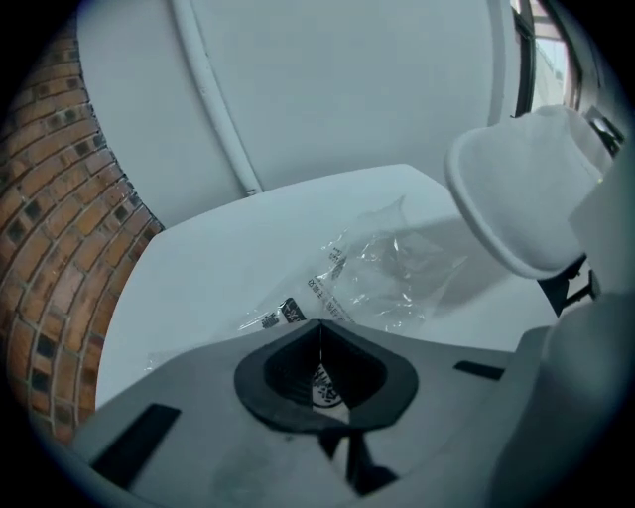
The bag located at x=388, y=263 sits 6 in from the camera.
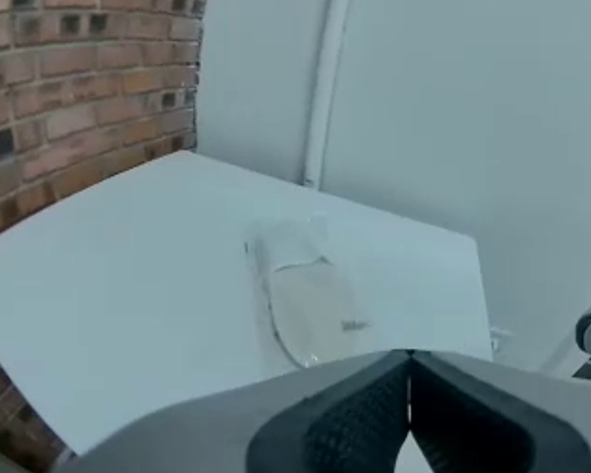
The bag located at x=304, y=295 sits 16 in from the camera.
